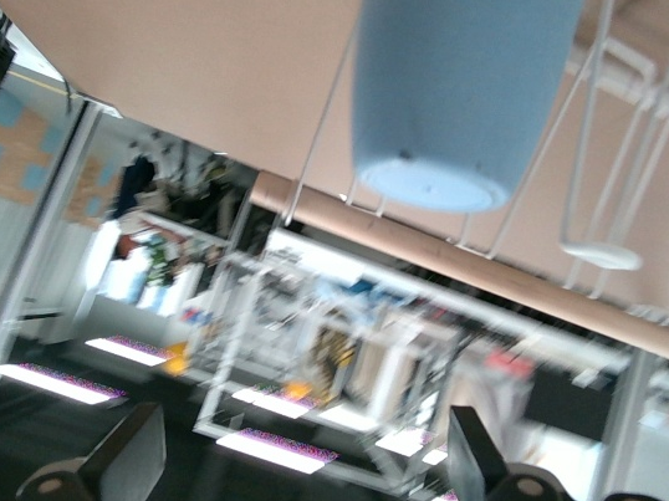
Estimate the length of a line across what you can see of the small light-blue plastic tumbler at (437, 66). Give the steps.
Physical size ≈ 6.1 cm
Edges: (357, 52), (557, 87)
Size in pixels = √((557 − 357)² + (87 − 52)²) = 203 px
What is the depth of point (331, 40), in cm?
39.8
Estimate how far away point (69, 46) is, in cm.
61.6
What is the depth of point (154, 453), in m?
0.14
